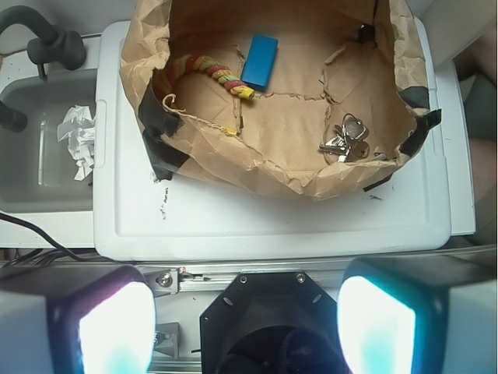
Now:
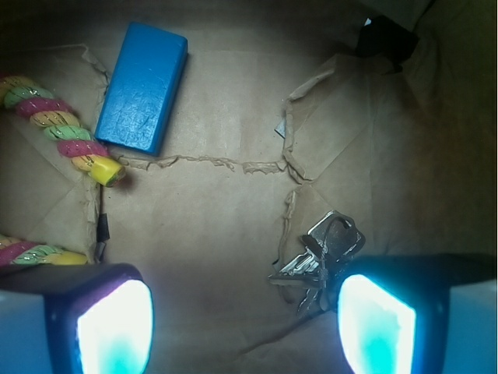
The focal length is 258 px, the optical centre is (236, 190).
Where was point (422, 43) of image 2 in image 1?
[379, 30]
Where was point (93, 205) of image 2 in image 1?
[238, 110]
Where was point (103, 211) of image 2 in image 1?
[241, 115]
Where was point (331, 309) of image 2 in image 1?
[352, 165]
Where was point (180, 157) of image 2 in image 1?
[274, 93]
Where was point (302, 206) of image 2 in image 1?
[334, 115]
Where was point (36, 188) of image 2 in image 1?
[211, 105]
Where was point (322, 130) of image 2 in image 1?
[343, 79]
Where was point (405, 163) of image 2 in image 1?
[385, 90]
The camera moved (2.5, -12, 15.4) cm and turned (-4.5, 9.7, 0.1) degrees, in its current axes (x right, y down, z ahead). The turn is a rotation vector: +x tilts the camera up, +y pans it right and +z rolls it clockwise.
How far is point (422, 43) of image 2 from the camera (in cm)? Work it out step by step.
In image 1: (379, 30)
Lens distortion: too large to triangulate
Estimated depth ≈ 9.9 cm
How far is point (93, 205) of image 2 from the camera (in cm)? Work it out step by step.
In image 1: (238, 110)
Lens distortion: small
Without the rotation = (238, 110) rotated by (4.5, -9.7, -0.1) degrees = (193, 86)
Disparity in y = 86 − 205 = -119 px
Pixels from centre = 86 − 190 = -104 px
Depth = (focal length × move down − pixels from centre × move ahead) / disparity = (258 × (-12) − (-104) × 15.4) / (-119) = (-3096 − (-1601.6)) / (-119) = -1494.4 / (-119) = 12.6 cm
